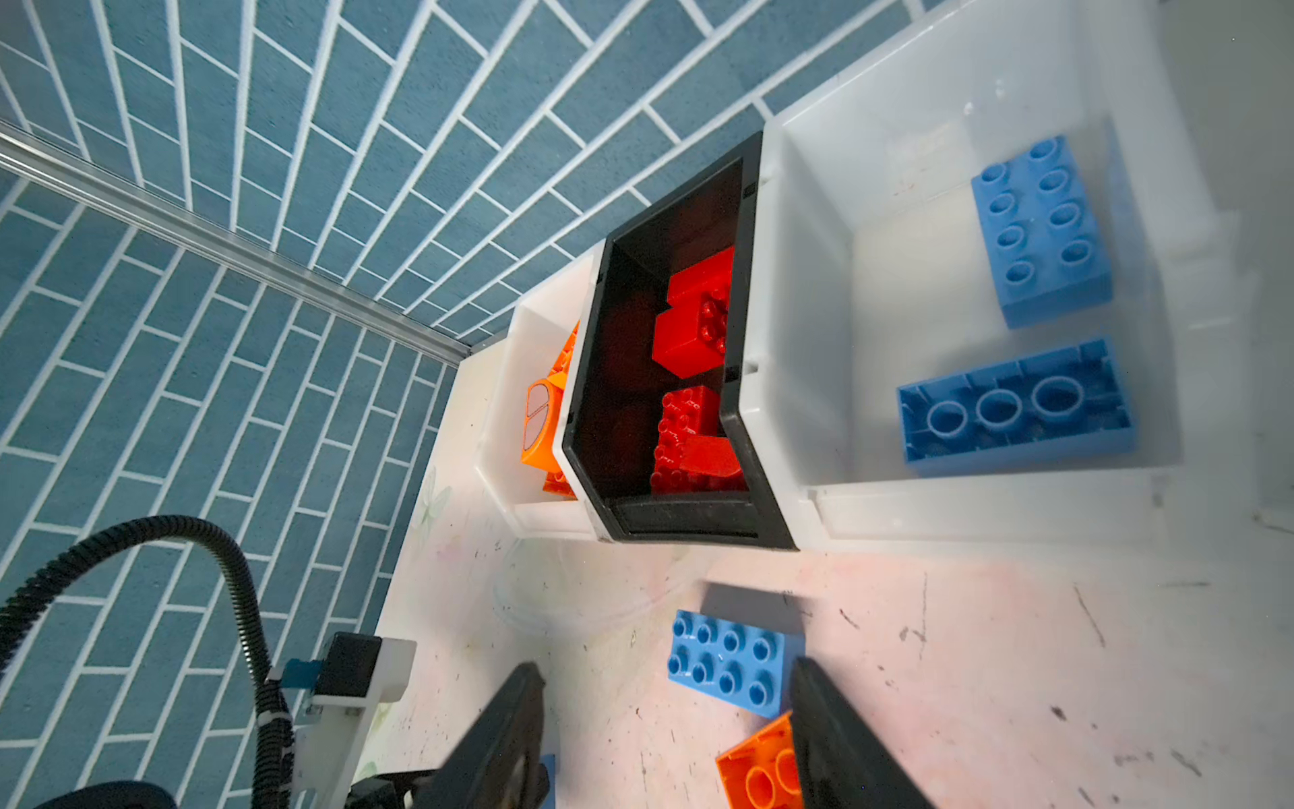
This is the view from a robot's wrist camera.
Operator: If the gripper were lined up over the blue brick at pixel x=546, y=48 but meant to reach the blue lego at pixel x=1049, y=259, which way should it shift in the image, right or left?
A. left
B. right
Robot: B
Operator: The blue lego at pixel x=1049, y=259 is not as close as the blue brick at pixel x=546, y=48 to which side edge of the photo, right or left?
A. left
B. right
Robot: A
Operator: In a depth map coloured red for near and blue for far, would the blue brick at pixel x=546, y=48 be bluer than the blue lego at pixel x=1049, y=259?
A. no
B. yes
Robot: B
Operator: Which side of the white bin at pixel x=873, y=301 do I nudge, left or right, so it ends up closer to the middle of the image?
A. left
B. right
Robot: B
